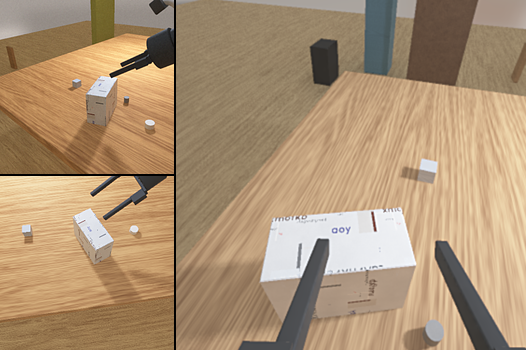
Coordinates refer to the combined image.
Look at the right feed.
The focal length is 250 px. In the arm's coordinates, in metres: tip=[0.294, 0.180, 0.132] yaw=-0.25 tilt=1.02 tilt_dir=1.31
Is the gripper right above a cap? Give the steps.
Cap: pixel (433, 332)
Going straight down, the gripper lands at: (373, 315)
Offset right in the image ≈ 0.055 m
Offset up in the image ≈ -0.018 m
Image right, in the arm's axes = (cos(yaw), sin(yaw)) = (cos(-0.25), sin(-0.25)) = (0.969, -0.247)
Image up, in the arm's axes = (-sin(yaw), cos(yaw)) = (0.247, 0.969)
Move = offset right × image right + offset up × image up = 0.055 × (0.969, -0.247) + (-0.018) × (0.247, 0.969) = (0.049, -0.031) m
Goal = tip + move = (0.294, 0.180) + (0.049, -0.031) = (0.343, 0.149) m
Distance to move = √(0.049² + (-0.031)²) = 0.058 m
Lined up (within 0.02 m)? 0.058 ≥ 0.02, so no
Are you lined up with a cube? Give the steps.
Cube: pixel (427, 171)
Going straight down, the gripper lands at: (373, 315)
Offset right in the image ≈ 0.083 m
Offset up in the image ≈ 0.189 m
Image right, in the arm's axes = (cos(yaw), sin(yaw)) = (cos(-0.25), sin(-0.25)) = (0.969, -0.247)
Image up, in the arm's axes = (-sin(yaw), cos(yaw)) = (0.247, 0.969)
Move = offset right × image right + offset up × image up = 0.083 × (0.969, -0.247) + 0.189 × (0.247, 0.969) = (0.127, 0.163) m
Goal = tip + move = (0.294, 0.180) + (0.127, 0.163) = (0.421, 0.343) m
Distance to move = √(0.127² + 0.163²) = 0.207 m
Lined up (within 0.02 m)? 0.207 ≥ 0.02, so no
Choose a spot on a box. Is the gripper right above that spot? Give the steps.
Box: pixel (354, 262)
Going straight down, the gripper lands at: (373, 315)
Offset right in the image ≈ -0.019 m
Offset up in the image ≈ 0.007 m
Image right, in the arm's axes = (cos(yaw), sin(yaw)) = (cos(-0.25), sin(-0.25)) = (0.969, -0.247)
Image up, in the arm's axes = (-sin(yaw), cos(yaw)) = (0.247, 0.969)
Move = offset right × image right + offset up × image up = -0.019 × (0.969, -0.247) + 0.007 × (0.247, 0.969) = (-0.017, 0.011) m
Goal = tip + move = (0.294, 0.180) + (-0.017, 0.011) = (0.277, 0.191) m
Distance to move = √((-0.017)² + 0.011²) = 0.02025 m
Lined up (within 0.02 m)? 0.02025 ≥ 0.02, so no
